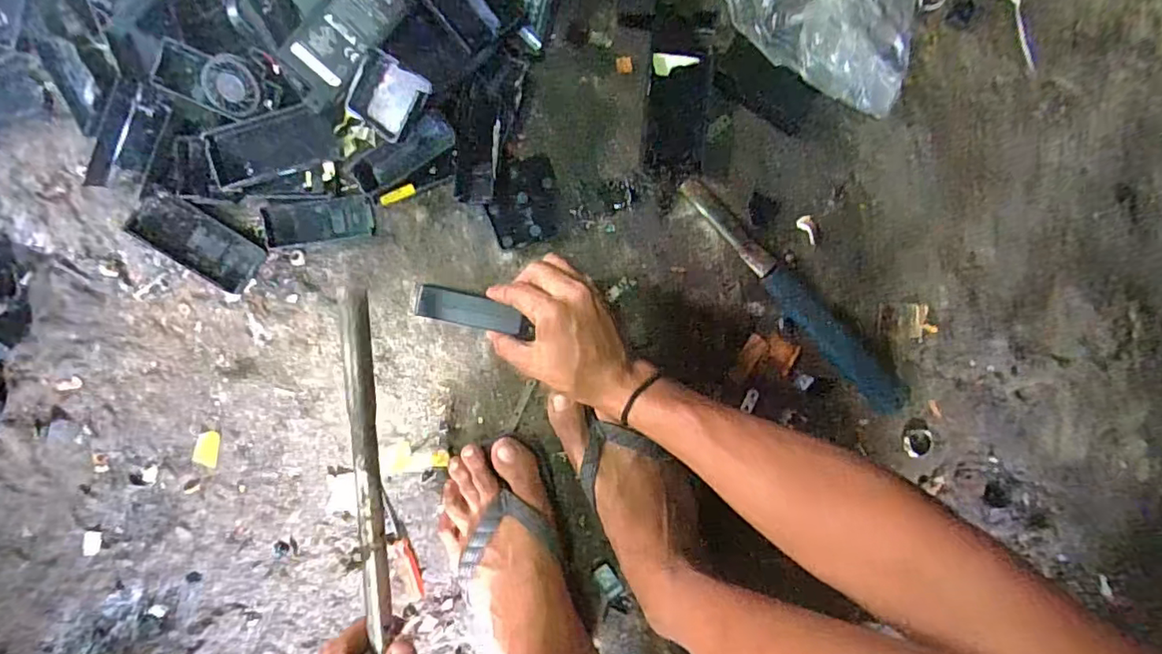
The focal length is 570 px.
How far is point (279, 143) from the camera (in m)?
0.462
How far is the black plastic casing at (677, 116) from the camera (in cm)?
52.9
